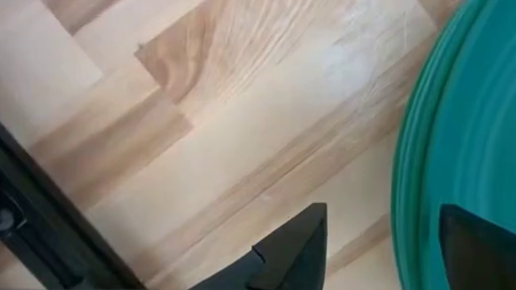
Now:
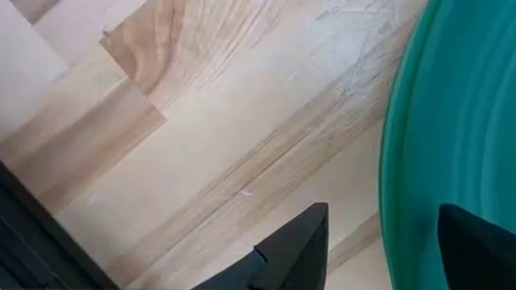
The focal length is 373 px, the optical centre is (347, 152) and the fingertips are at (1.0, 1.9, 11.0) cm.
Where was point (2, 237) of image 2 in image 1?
[40, 232]
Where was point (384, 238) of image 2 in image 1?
[396, 238]
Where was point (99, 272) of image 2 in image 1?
[123, 266]
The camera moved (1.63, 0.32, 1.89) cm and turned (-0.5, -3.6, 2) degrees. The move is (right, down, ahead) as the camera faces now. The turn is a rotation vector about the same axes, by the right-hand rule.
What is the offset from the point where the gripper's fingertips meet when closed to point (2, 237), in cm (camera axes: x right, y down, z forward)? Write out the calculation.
Same point in image 1: (40, 232)
Lens distortion: small
Without the rotation = (40, 232) rotated by (0.5, 3.6, -2) degrees = (81, 235)
Shift in x = 81 - 2 = 79 px
Pixels from centre = 81 - 347 = -266 px
Depth = (focal length * move right - pixels from centre * move ahead) / shift = (373 * 1.63 - (-266) * 1.89) / 79 = (607.99 - (-502.74)) / 79 = 1110.73 / 79 = 14.1 cm
Right of the camera: about -13.2 cm
Down from the camera: about 3.3 cm
From the fingertips = (right, down, depth) - fingertips = (-13.2, 3.3, 14.1) - (1.0, 1.9, 11.0) = (-14.2, 1.4, 3.1) cm
Between the fingers? no
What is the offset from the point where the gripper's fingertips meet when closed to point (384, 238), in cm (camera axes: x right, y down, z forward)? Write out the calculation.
Same point in image 1: (396, 238)
Lens distortion: small
Without the rotation = (396, 238) rotated by (0.5, 3.6, -2) degrees = (423, 233)
Shift in x = 423 - 384 = 39 px
Pixels from centre = 423 - 347 = 76 px
Depth = (focal length * move right - pixels from centre * move ahead) / shift = (373 * 1.63 - 76 * 1.89) / 39 = (607.99 - 143.64) / 39 = 464.35 / 39 = 11.9 cm
Right of the camera = (x - centre x) * depth / focal length = (384 - 347) * 11.9 / 373 = 1.2 cm
Down from the camera = (y - centre y) * depth / focal length = (238 - 152) * 11.9 / 373 = 2.7 cm
From the fingertips = (right, down, depth) - fingertips = (1.2, 2.7, 11.9) - (1.0, 1.9, 11.0) = (0.2, 0.8, 0.9) cm
Between the fingers? maybe
